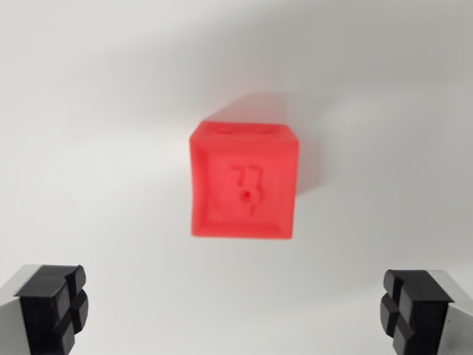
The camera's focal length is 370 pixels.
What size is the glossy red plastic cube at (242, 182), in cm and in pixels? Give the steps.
Actual size ≈ 6.6 cm
Opposite edges: (241, 236), (245, 123)
Size in the image = sqrt((245 - 241)^2 + (236 - 123)^2) = 113 px
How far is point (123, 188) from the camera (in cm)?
24.3
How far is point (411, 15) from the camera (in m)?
0.21
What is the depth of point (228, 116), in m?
0.23
